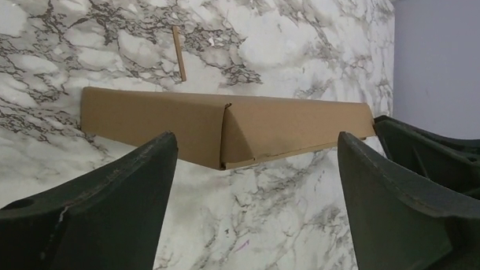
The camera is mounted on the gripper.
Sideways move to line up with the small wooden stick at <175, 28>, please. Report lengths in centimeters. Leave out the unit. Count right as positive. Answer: -7.8
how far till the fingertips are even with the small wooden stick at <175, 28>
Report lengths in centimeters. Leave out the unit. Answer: 16.0
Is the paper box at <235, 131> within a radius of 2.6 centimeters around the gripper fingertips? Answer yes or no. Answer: Yes.
